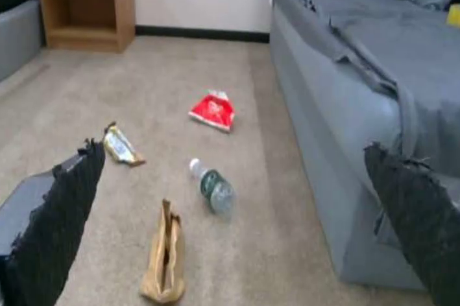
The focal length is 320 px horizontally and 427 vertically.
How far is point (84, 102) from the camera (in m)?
1.186
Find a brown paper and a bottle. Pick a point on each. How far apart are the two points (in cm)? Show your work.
Brown paper: at (163, 285), depth ≈ 56.1 cm
Bottle: at (215, 188), depth ≈ 73.4 cm
Difference across the image ≈ 15.0 cm
Depth difference = 73.4 - 56.1 = 17.3 cm
Distance = √(difference across the image² + depth difference²) = √(15.0² + 17.3²) = 22.9 cm
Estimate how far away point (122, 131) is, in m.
1.035
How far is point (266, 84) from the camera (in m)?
1.407
